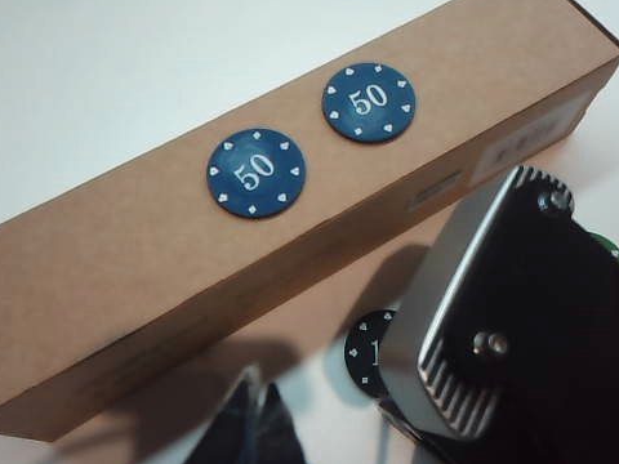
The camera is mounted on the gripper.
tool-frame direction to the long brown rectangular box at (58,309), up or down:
down
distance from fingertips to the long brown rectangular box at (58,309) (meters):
0.138
